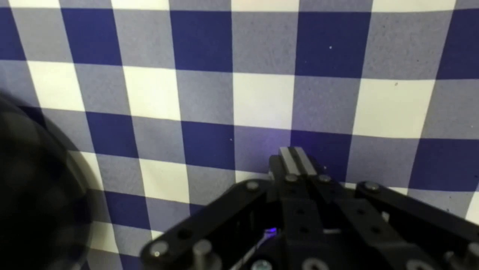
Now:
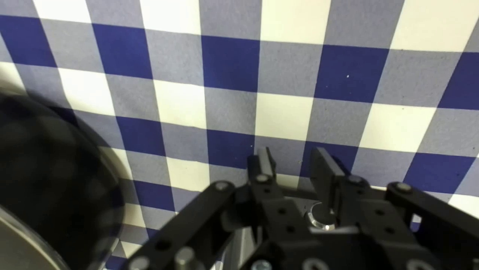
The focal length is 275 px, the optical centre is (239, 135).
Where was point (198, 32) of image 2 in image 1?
[166, 7]
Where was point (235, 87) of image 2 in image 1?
[209, 69]
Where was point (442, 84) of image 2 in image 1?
[437, 50]
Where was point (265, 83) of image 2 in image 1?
[240, 62]
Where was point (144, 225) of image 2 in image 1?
[117, 250]
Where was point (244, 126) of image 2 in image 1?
[222, 114]
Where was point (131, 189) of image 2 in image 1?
[101, 203]
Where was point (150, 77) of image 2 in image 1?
[120, 63]
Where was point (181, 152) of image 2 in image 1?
[155, 151]
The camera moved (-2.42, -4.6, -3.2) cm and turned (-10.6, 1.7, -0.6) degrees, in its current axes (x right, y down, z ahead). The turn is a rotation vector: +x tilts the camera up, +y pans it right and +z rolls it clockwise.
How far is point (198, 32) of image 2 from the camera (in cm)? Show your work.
Same point in image 1: (166, 7)
Lens distortion: small
Without the rotation = (166, 7) rotated by (10.6, -1.7, 0.6) degrees = (150, -64)
Parallax in y = -64 - 32 = -96 px
Pixels from centre = -64 - 135 = -199 px
Depth = (focal length · move down - pixels from centre · move ahead) / parallax = (275 · (-4.6) - (-199) · (-3.2)) / (-96) = (-1265 - 636.8) / (-96) = -1901.8 / (-96) = 19.8 cm
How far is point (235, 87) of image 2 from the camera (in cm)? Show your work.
Same point in image 1: (209, 69)
Lens distortion: small
Without the rotation = (209, 69) rotated by (10.6, -1.7, 0.6) degrees = (199, 11)
Parallax in y = 11 - 87 = -76 px
Pixels from centre = 11 - 135 = -124 px
Depth = (focal length · move down - pixels from centre · move ahead) / parallax = (275 · (-4.6) - (-124) · (-3.2)) / (-76) = (-1265 - 396.8) / (-76) = -1661.8 / (-76) = 21.9 cm
